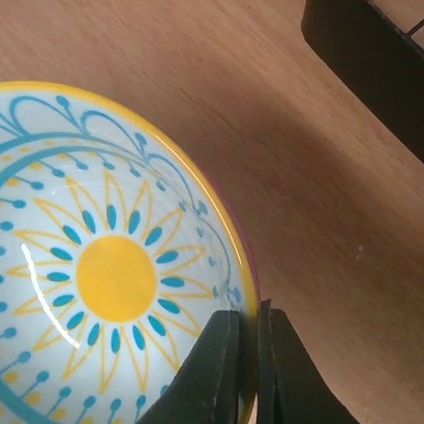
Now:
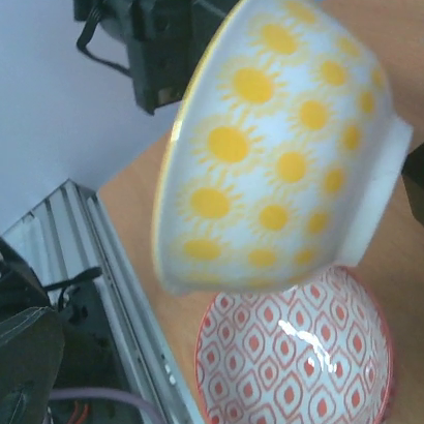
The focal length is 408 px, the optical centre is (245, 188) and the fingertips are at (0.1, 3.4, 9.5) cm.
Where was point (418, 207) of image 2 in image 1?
[316, 6]
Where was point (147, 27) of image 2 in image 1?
out of view
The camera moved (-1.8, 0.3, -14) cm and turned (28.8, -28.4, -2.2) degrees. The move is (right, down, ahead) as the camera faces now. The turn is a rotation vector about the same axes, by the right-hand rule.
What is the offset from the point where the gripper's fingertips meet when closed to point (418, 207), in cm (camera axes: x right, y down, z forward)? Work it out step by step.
In image 1: (316, 6)
Lens distortion: small
Corrected for the turn = (316, 6) rotated by (-28.8, 28.4, 2.2) degrees = (554, 218)
Parallax in x = 554 - 418 = 136 px
Pixels from centre = 554 - 245 = 309 px
Depth = (focal length * move right - pixels from centre * move ahead) / parallax = (408 * (-1.8) - 309 * (-14)) / 136 = (-734.4 - (-4326)) / 136 = 3591.6 / 136 = 26.4 cm
Right of the camera = (x - centre x) * depth / focal length = (418 - 245) * 26.4 / 408 = 11.2 cm
Down from the camera = (y - centre y) * depth / focal length = (207 - 188) * 26.4 / 408 = 1.2 cm
From the fingertips = (right, down, depth) - fingertips = (11.2, 1.2, 26.4) - (0.1, 3.4, 9.5) = (11.1, -2.2, 16.9) cm
Would the fingertips close on that exact spot? no
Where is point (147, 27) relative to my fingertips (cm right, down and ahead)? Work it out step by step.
In image 1: out of view, so can't triangulate
Depth by eye: about 20.4 cm
Right of the camera = (x - centre x) * depth / focal length = (147 - 245) * 20.4 / 408 = -4.9 cm
Down from the camera = (y - centre y) * depth / focal length = (27 - 188) * 20.4 / 408 = -8.0 cm
From the fingertips = (right, down, depth) - fingertips = (-4.9, -8.0, 20.4) - (0.1, 3.4, 9.5) = (-5.0, -11.4, 10.9) cm
Would the fingertips close on that exact spot? no
